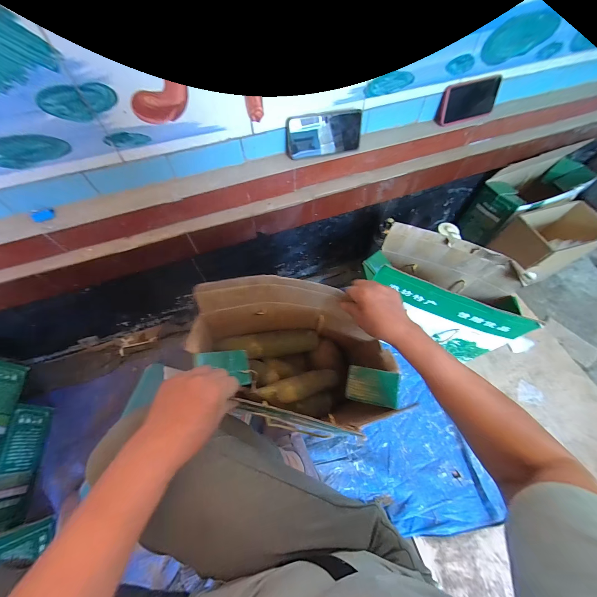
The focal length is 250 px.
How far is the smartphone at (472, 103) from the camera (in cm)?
59.3
